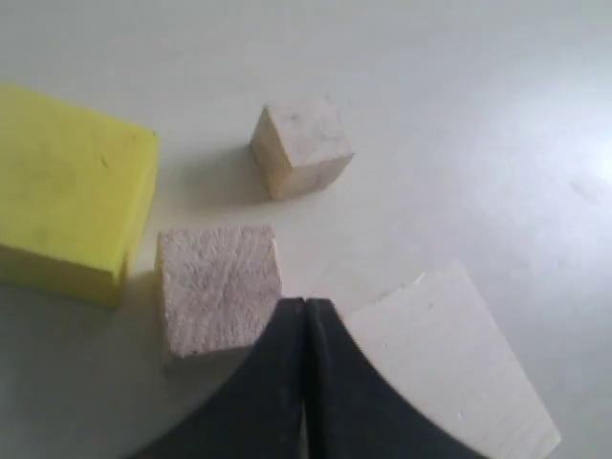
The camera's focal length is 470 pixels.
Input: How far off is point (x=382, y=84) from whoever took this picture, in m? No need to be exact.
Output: 0.33 m
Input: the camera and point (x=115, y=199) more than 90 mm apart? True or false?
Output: True
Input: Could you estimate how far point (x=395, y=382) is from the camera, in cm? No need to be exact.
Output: 17 cm
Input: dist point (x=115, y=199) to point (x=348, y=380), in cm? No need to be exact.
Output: 13 cm
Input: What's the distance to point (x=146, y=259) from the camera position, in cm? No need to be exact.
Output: 23 cm
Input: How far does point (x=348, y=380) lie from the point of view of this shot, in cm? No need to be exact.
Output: 8 cm
